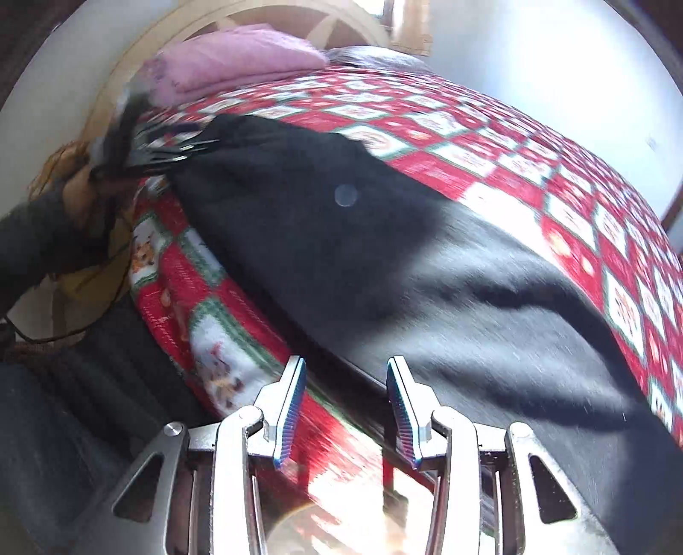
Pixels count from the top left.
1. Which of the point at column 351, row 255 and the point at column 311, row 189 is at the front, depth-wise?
the point at column 351, row 255
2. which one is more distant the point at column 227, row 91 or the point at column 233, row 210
the point at column 227, row 91
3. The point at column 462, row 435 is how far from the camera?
2.5 in
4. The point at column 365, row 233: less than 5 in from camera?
no
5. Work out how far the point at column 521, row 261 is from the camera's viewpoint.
5.7 in
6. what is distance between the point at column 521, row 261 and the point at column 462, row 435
5.2 in
